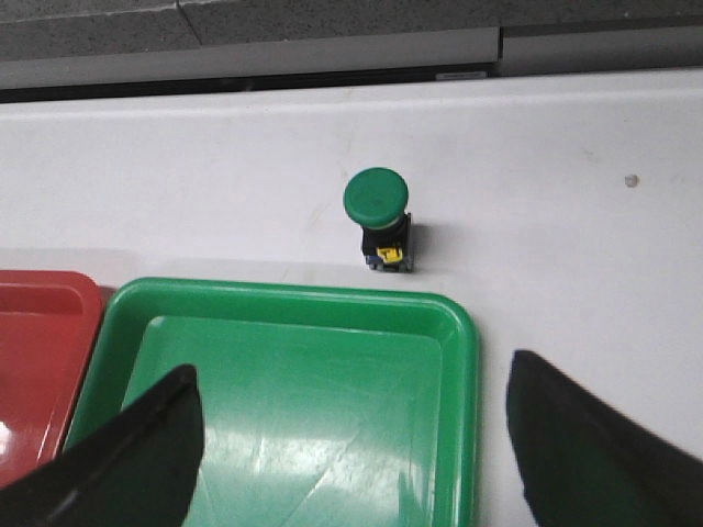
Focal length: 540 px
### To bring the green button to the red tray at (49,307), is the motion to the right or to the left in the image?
left

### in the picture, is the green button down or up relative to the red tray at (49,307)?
up

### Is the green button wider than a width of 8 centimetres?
nope

